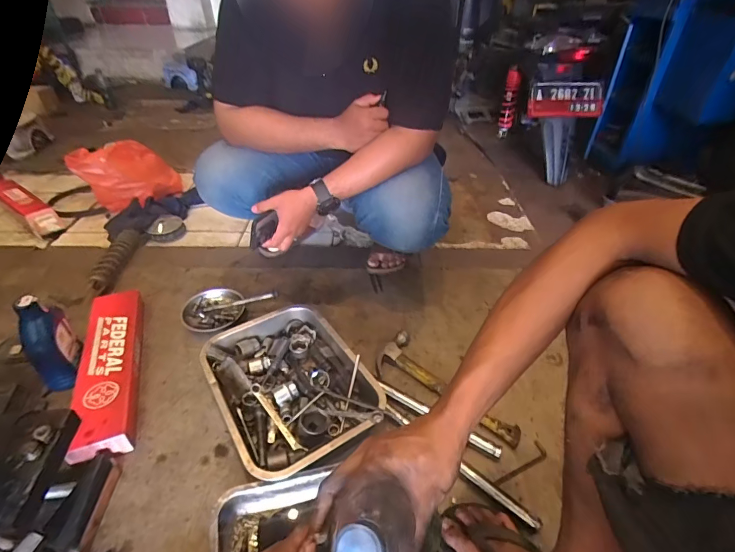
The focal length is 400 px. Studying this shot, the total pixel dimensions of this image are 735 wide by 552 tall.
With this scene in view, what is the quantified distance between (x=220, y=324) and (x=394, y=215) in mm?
482

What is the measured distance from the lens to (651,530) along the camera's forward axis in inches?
11.20

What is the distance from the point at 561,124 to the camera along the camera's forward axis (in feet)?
4.86

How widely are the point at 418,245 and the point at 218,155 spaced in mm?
527

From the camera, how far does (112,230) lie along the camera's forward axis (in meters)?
1.44

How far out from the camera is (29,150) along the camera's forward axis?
6.883ft

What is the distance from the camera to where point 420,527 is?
0.32 metres

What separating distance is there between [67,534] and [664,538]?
74.3 cm

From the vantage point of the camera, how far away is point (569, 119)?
4.852 ft

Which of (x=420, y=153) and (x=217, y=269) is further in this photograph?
(x=217, y=269)

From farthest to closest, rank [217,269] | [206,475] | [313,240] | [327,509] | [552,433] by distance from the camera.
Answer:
1. [313,240]
2. [217,269]
3. [552,433]
4. [206,475]
5. [327,509]

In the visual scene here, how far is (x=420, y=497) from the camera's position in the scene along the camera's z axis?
1.070 feet

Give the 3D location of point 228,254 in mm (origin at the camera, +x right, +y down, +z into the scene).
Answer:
(-435, -68, 1241)

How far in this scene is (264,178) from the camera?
3.071ft

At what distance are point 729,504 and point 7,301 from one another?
4.760 feet

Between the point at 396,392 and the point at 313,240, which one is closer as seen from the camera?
the point at 396,392

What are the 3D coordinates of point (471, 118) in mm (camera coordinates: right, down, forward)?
(606, -919, 2326)

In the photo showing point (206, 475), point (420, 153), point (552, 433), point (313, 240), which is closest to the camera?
point (206, 475)

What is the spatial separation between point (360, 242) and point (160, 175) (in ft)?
3.23

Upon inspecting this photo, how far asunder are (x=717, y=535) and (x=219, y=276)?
1072 millimetres

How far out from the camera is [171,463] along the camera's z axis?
693mm

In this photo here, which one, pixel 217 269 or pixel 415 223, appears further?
pixel 217 269

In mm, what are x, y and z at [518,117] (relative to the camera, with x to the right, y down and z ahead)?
(708, -738, 1856)
